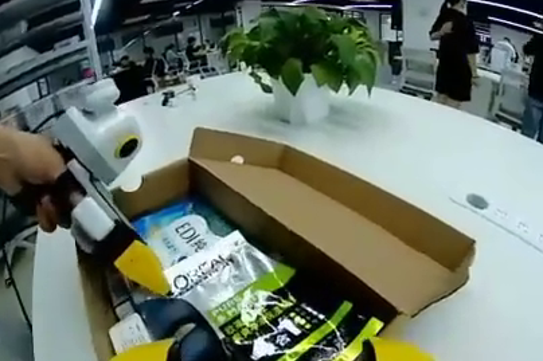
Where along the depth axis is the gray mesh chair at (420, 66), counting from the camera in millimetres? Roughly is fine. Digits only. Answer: 2508
